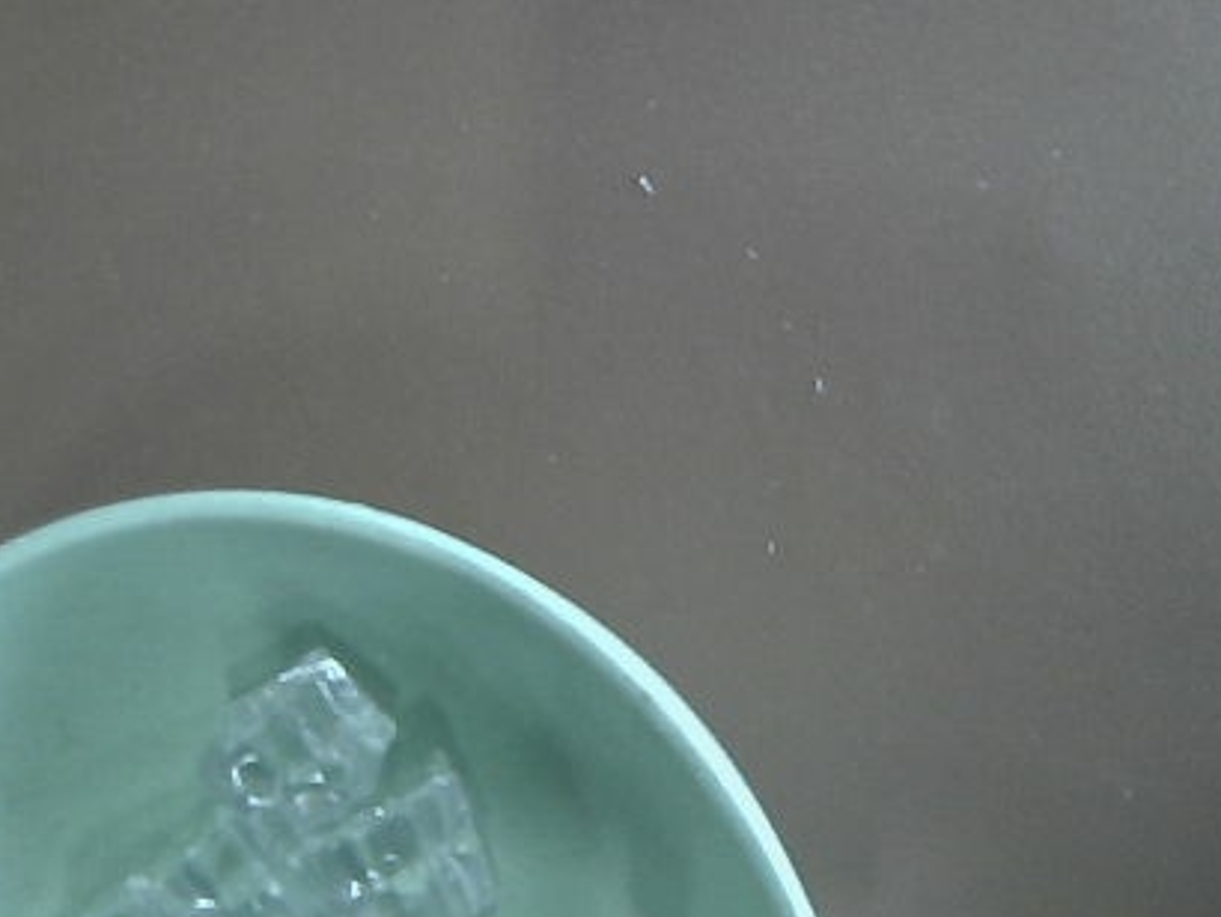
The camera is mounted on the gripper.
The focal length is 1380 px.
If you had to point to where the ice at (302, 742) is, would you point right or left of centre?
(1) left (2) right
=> 1
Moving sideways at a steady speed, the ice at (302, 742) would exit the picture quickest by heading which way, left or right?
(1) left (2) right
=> 1
